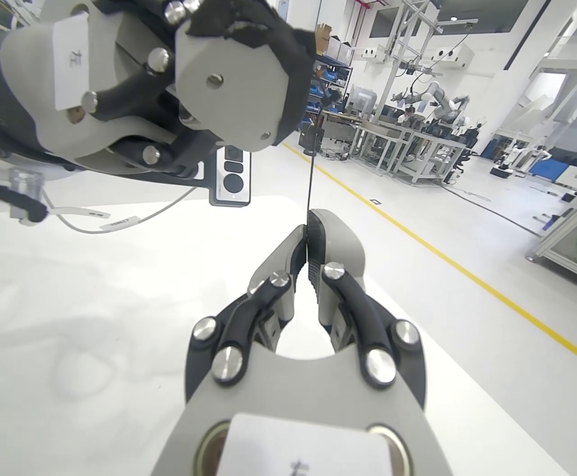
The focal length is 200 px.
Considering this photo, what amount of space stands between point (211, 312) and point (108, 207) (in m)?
0.330

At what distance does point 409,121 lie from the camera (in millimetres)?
3469

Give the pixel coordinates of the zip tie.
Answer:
[310, 189]

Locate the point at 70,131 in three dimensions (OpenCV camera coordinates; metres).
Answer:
(-0.102, -0.039, 0.087)

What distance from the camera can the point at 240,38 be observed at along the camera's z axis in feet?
0.199

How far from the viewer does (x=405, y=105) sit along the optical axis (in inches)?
139.28

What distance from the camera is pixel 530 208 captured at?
12.824 feet

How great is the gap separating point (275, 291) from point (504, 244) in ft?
10.825

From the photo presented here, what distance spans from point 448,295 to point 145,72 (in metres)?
1.852

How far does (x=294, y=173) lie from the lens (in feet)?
9.093

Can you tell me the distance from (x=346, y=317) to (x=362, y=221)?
2084mm

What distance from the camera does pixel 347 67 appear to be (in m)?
4.316

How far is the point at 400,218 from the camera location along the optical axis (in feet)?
7.713

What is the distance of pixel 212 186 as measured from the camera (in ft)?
0.580

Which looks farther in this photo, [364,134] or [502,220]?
[364,134]

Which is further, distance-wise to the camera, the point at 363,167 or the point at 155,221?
the point at 363,167

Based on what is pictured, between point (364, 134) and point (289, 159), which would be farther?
point (364, 134)

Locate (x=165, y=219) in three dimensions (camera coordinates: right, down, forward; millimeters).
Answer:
(-297, -6, 423)
